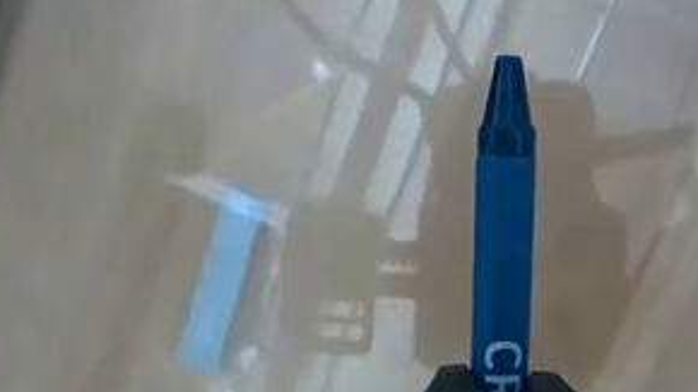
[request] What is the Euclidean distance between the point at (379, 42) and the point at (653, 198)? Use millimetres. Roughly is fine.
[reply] roughly 62 mm
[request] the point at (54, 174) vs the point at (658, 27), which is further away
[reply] the point at (54, 174)
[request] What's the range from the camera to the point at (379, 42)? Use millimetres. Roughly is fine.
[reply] roughly 158 mm
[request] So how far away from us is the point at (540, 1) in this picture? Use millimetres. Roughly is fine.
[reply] roughly 151 mm
